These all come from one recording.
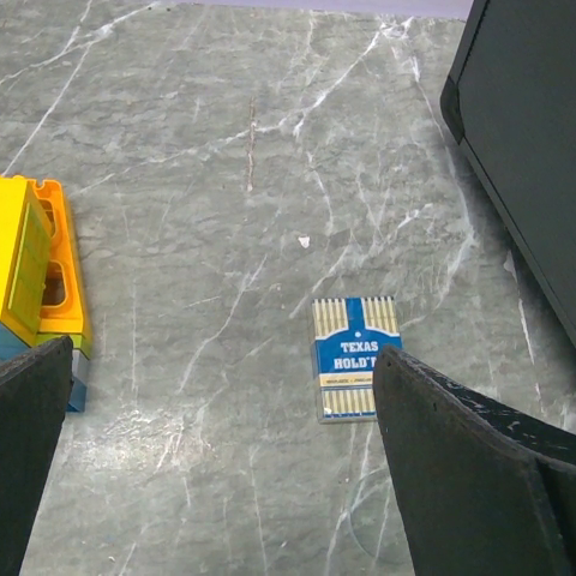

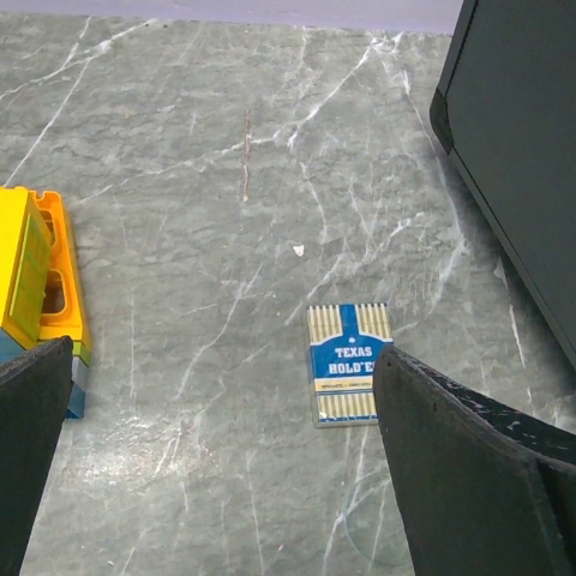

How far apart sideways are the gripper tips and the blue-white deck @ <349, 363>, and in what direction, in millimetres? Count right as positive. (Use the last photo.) 85
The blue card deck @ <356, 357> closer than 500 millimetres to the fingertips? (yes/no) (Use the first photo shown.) Yes
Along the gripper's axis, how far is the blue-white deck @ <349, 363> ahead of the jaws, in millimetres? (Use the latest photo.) 122
